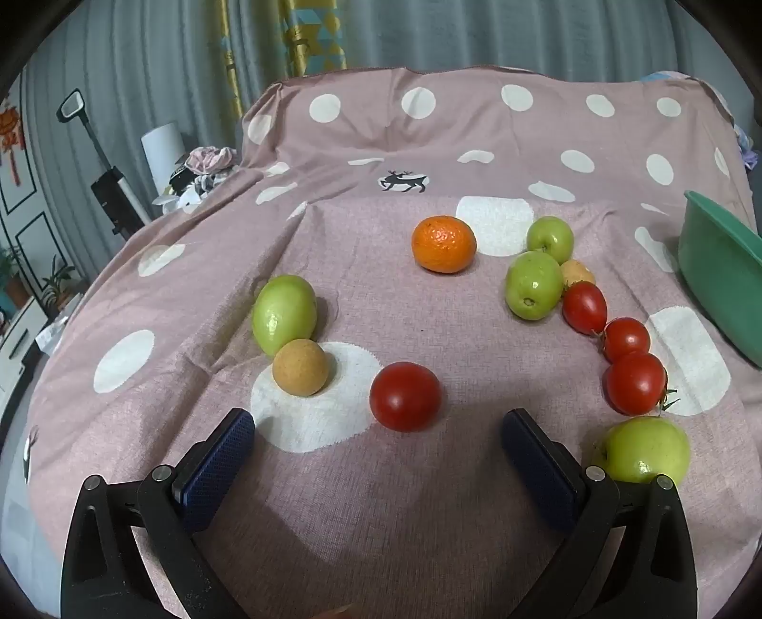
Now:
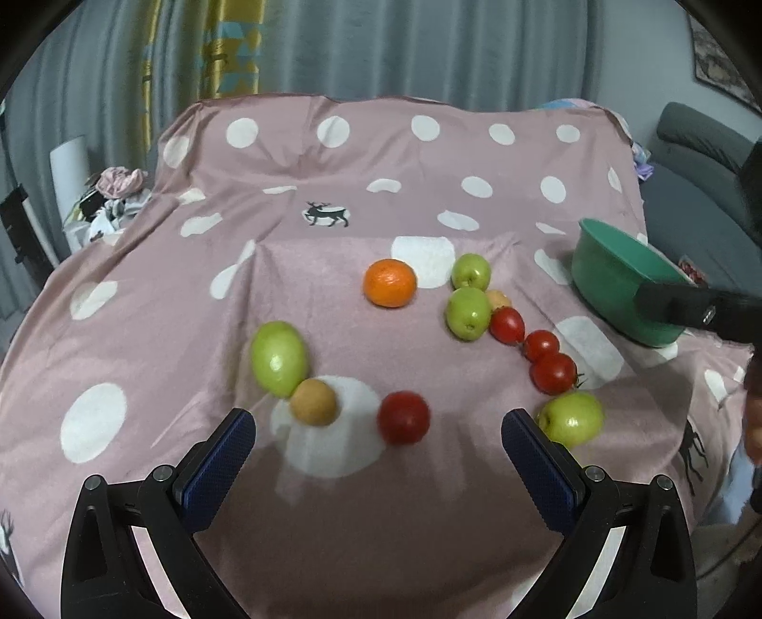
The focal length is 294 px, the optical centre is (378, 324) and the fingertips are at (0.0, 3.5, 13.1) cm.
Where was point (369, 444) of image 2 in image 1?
[354, 424]
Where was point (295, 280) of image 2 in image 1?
[340, 239]
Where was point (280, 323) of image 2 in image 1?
[291, 277]
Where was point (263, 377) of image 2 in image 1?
[256, 332]
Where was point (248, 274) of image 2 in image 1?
[290, 231]
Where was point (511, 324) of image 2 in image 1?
[589, 305]
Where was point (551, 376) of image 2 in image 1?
[631, 385]
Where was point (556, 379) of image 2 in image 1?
[637, 390]
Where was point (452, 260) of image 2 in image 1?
[529, 225]
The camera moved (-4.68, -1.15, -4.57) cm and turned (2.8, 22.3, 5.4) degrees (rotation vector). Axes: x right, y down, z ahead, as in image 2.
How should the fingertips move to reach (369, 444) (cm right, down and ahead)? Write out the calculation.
In image 1: (354, 424)
Lens distortion: small
Without the rotation = (354, 424) rotated by (-2.8, -22.3, -5.4) degrees = (239, 461)
Shift in x = 239 − 369 = -130 px
Pixels from centre = 239 − 378 = -139 px
Depth = (focal length × move right − pixels from centre × move ahead) / shift = (294 × (-4.68) − (-139) × (-4.57)) / (-130) = (-1375.92 − 635.23) / (-130) = -2011.15 / (-130) = 15.5 cm
Right of the camera ≈ -0.5 cm
Down from the camera ≈ 6.7 cm
From the fingertips = (right, down, depth) − fingertips = (-0.5, 6.7, 15.5) − (0.0, 3.5, 13.1) = (-0.5, 3.2, 2.4) cm
Between the fingers? no
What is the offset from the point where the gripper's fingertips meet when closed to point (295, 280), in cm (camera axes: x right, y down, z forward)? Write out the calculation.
In image 1: (340, 239)
Lens distortion: small
Without the rotation = (340, 239) rotated by (-2.8, -22.3, -5.4) degrees = (203, 254)
Shift in x = 203 − 295 = -92 px
Pixels from centre = 203 − 378 = -175 px
Depth = (focal length × move right − pixels from centre × move ahead) / shift = (294 × (-4.68) − (-175) × (-4.57)) / (-92) = (-1375.92 − 799.75) / (-92) = -2175.67 / (-92) = 23.6 cm
Right of the camera ≈ -7.0 cm
Down from the camera ≈ -3.7 cm
From the fingertips = (right, down, depth) − fingertips = (-7.0, -3.7, 23.6) − (0.0, 3.5, 13.1) = (-7.0, -7.2, 10.5) cm
Between the fingers? no
